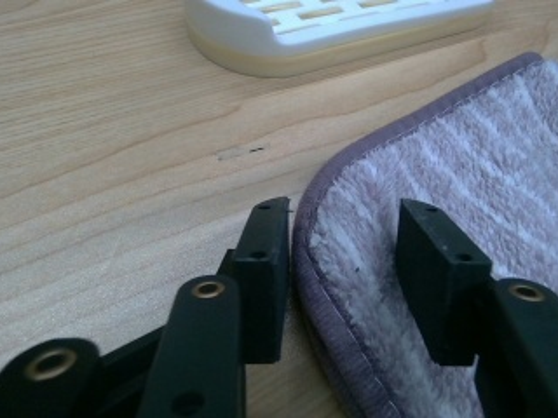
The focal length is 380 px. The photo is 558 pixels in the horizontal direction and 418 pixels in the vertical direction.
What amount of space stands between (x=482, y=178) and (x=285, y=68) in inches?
3.38

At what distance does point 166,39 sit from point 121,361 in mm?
140

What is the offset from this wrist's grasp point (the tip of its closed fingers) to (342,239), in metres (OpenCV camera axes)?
(-0.002, 0.000, -0.020)

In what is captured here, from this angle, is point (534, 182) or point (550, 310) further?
point (534, 182)

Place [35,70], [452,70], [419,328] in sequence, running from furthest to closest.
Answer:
[452,70]
[35,70]
[419,328]

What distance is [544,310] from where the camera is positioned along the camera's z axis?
57mm

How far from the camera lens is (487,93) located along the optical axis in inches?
5.43

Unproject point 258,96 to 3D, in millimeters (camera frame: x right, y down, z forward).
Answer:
(-8, -44, 149)

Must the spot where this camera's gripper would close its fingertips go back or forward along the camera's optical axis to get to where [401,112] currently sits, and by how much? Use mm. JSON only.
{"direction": "forward", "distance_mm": 39}

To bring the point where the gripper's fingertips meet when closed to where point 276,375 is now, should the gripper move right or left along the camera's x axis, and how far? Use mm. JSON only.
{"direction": "left", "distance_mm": 19}

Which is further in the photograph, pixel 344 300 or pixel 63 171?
pixel 63 171

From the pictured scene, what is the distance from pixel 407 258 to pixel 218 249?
5.4 cm

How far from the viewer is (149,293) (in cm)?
10.5

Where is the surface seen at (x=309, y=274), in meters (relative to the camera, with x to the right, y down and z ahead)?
(0.007, 0.015, 0.088)

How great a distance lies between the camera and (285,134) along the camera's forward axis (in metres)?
0.140

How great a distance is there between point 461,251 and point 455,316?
0.040 feet

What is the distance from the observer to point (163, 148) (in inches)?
5.16

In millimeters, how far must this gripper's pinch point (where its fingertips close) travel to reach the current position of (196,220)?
44

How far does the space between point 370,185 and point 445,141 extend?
38mm

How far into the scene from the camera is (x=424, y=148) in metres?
0.116

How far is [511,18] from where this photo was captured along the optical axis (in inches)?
7.94

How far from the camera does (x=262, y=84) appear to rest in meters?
0.153

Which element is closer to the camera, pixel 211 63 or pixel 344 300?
pixel 344 300

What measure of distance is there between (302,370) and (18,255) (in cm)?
8.3

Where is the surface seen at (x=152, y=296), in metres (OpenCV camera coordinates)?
(-0.034, 0.024, 0.104)

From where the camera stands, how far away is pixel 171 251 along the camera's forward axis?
0.366 ft

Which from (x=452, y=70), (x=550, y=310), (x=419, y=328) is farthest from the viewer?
(x=452, y=70)
